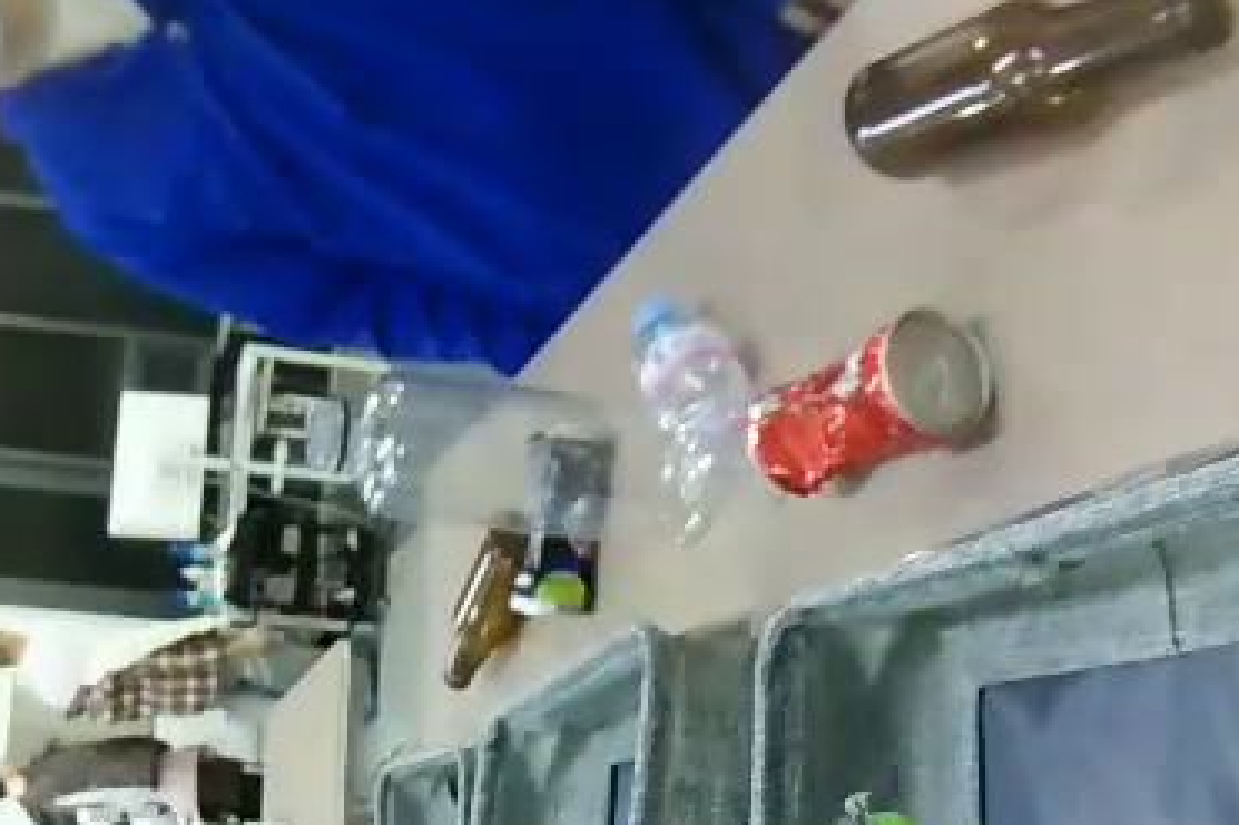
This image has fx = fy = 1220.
Prompt: If you read the photo like a line of English text, does the brown bottle at (1030, 65) come after or before the middle?
(a) before
(b) after
Response: b

Prompt: With x growing to the right, is centre_x minus the brown bottle at (1030, 65)'s x greater than zero?
(a) no
(b) yes
Response: a

